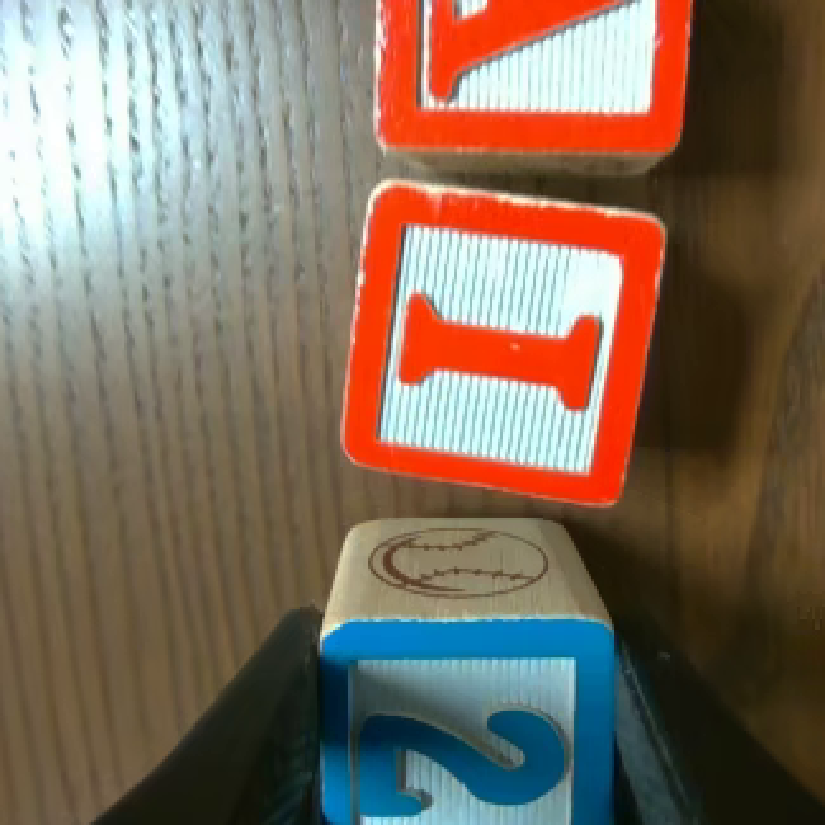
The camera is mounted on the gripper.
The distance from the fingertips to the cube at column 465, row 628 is 1.8 centimetres.
